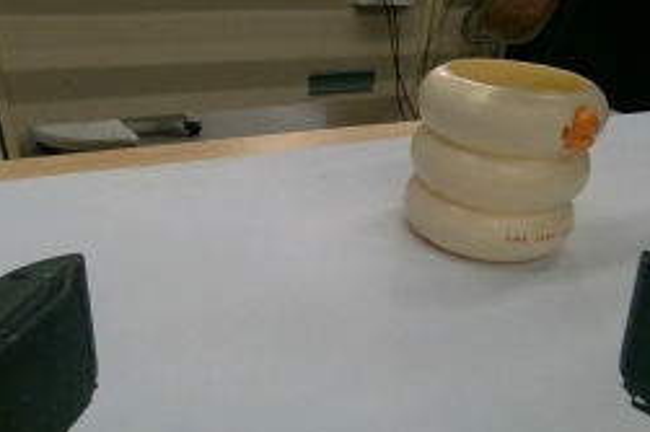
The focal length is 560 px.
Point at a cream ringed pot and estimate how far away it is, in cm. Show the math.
Pixel: (495, 182)
Opposite edges: (412, 161), (580, 187)
Size in the image = √((580 - 412)² + (187 - 161)²) = 170 px
Real size ≈ 9.3 cm
Distance = focal length × real size / size in the image = 560 × 9.3 / 170 = 30.6 cm
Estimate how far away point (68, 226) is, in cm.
34.2
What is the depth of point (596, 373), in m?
0.249
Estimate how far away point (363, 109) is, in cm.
170.4
